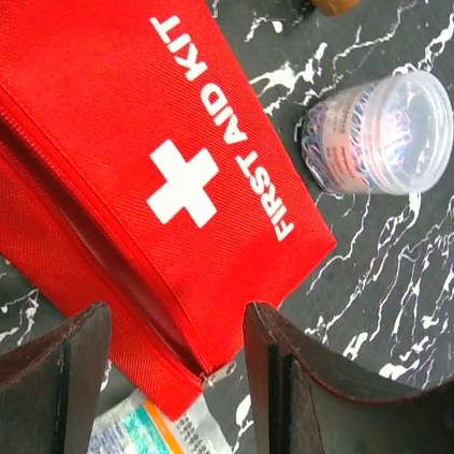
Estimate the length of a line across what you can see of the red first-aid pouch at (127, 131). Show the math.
True size ≈ 12.8 cm
Edge pixels: (7, 256), (221, 35)
Size in the image = sqrt((221 - 7)^2 + (256 - 35)^2) = 308 px
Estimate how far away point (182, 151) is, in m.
0.17
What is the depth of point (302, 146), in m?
0.24
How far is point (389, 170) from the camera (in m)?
0.20
